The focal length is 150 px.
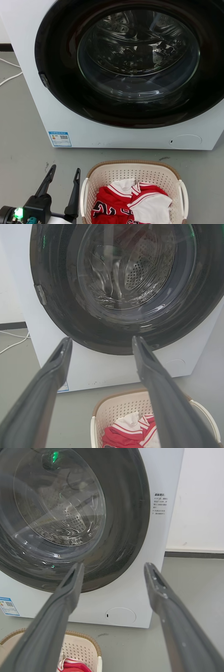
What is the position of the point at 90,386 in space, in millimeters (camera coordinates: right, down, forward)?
(-87, 205, 625)

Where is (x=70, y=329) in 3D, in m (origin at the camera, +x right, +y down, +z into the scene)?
(-0.114, -0.019, 0.412)

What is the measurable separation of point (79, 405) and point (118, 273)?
505mm

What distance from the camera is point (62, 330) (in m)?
0.408

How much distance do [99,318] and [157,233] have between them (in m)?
0.260

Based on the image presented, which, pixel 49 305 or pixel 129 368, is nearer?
pixel 49 305

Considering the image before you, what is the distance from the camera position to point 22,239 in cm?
29.3

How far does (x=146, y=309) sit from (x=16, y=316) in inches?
37.31

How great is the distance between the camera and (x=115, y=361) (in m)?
0.560

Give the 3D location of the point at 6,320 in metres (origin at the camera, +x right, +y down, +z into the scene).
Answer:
(-0.740, -0.111, 1.036)

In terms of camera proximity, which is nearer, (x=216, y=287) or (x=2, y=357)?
(x=216, y=287)

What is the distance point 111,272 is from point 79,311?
14.0 cm

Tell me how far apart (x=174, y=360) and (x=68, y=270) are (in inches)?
20.08

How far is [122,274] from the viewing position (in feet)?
1.417

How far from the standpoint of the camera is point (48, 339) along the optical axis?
0.451m

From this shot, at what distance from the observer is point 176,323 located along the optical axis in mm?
470

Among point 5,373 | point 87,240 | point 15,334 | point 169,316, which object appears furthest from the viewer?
point 15,334

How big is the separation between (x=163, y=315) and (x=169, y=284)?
0.095m

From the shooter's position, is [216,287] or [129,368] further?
[129,368]

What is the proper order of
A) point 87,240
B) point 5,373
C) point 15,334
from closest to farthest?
point 87,240 < point 5,373 < point 15,334

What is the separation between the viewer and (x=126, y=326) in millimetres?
468

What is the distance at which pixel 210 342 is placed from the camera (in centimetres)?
90.7

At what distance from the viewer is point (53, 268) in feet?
1.065
